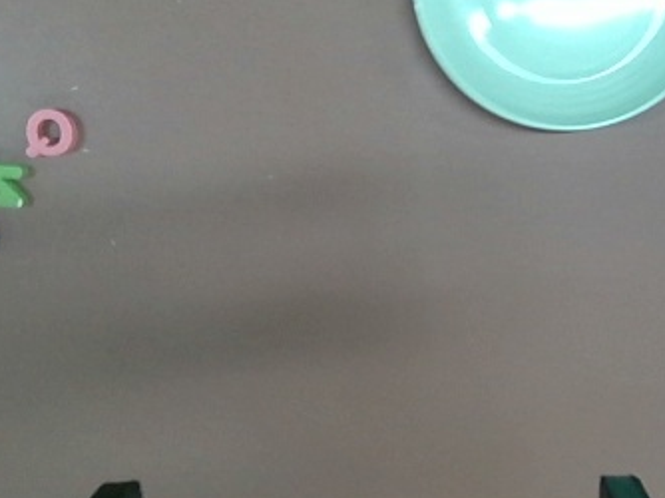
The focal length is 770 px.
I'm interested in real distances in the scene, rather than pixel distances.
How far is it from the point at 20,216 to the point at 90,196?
0.05 meters

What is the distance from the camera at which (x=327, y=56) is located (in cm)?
51.4

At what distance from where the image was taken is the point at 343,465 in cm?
57.0

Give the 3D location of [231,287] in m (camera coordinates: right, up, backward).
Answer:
(-0.069, -0.027, -0.557)

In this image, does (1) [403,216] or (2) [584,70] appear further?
(1) [403,216]

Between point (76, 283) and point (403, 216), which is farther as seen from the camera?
point (76, 283)

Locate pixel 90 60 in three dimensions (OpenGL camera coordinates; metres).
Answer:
(-0.164, 0.129, -0.541)

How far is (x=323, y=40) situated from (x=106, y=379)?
0.953ft

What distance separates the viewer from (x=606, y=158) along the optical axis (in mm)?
497

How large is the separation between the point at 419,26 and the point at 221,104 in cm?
14.4

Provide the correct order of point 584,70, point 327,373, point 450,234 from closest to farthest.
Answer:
point 584,70, point 450,234, point 327,373

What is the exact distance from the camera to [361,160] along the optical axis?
52.4 centimetres

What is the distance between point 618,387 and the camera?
0.53 m

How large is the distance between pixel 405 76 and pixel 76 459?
1.217ft

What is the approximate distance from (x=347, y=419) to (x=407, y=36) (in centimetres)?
27.2

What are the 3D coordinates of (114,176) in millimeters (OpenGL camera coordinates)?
(-150, 51, -555)

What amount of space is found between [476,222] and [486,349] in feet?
0.30

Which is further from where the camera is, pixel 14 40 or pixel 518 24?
pixel 14 40

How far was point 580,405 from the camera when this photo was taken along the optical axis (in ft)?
1.75

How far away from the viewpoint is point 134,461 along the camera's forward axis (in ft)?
1.95

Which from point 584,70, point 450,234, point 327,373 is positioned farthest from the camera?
point 327,373

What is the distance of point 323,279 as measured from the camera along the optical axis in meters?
0.55

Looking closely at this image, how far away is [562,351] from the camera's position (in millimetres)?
528
